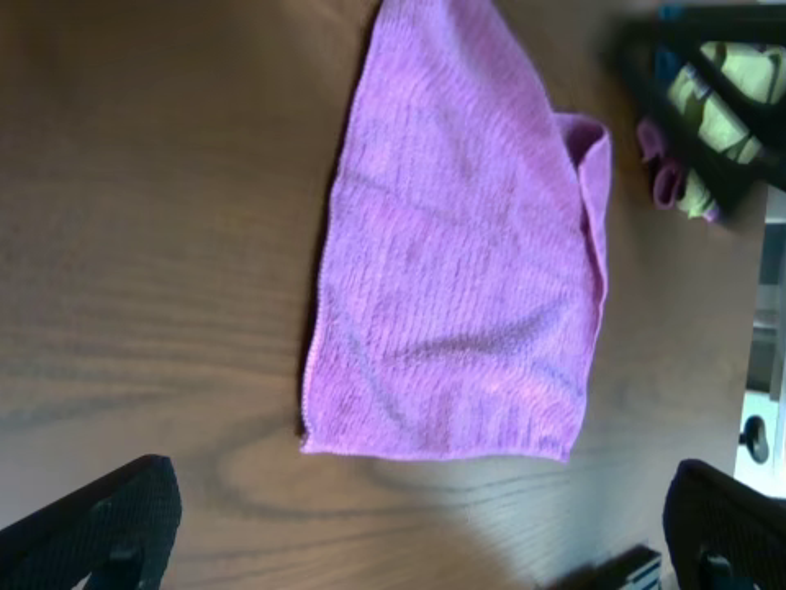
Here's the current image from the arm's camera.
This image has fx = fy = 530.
Q1. How far to the side of the end effector does the cloth at [462, 276] lie? Tell me briefly.
A1. 3.1 centimeters right.

Q2. Give the along-axis distance from the fingertip plane to the cloth at [462, 276]. Tell me briefly.
A2. 25.5 centimeters in the pointing direction.

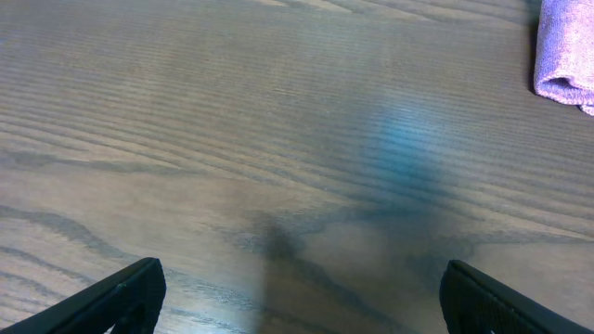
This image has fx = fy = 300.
Q3. How far to the side of the end effector does the cloth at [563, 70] lie? Tell me briefly.
A3. 18.7 centimeters right.

Q4. Give the along-axis distance from the fingertip plane to the cloth. Tell me briefly.
A4. 14.9 centimeters in the pointing direction.

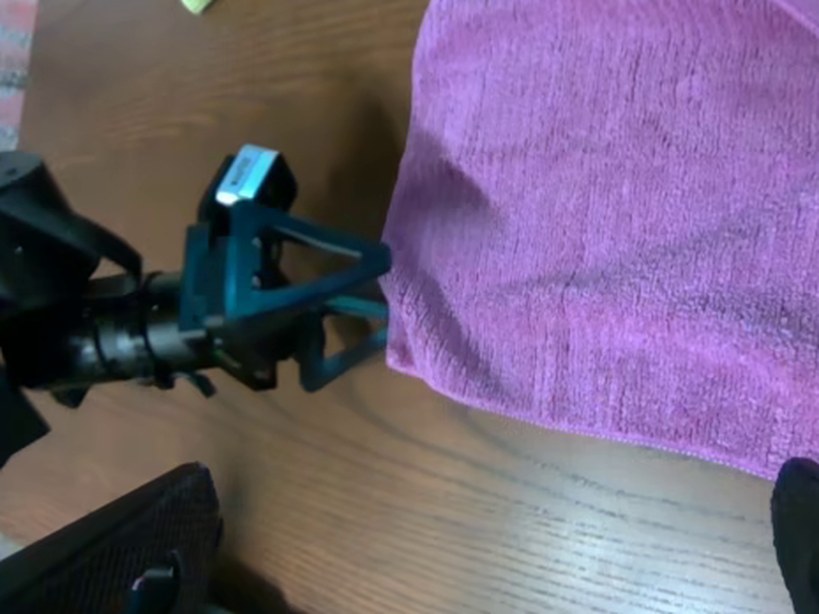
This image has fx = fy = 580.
Q5. How far to the side of the end effector does the cloth at [685, 283] lie? Tell me briefly.
A5. 9.3 centimeters right.

Q6. Give the along-axis distance from the fingertip plane to the cloth at [685, 283]. Tell me briefly.
A6. 17.8 centimeters in the pointing direction.

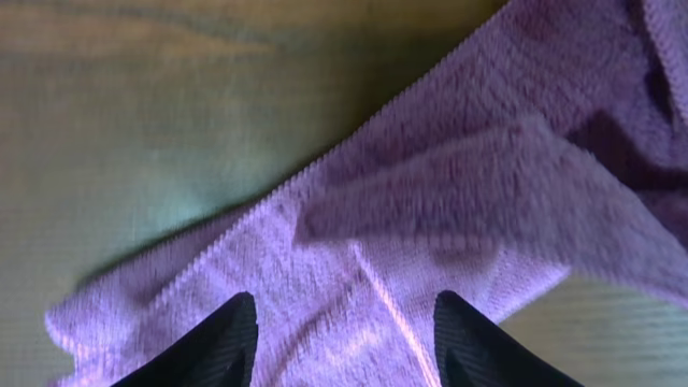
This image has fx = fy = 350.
Q7. How far to the side of the end effector does the cloth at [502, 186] lie? Tell me briefly.
A7. 4.0 centimeters right.

Q8. Give the along-axis distance from the fingertip plane to the cloth. Tell me briefly.
A8. 0.8 centimeters in the pointing direction.

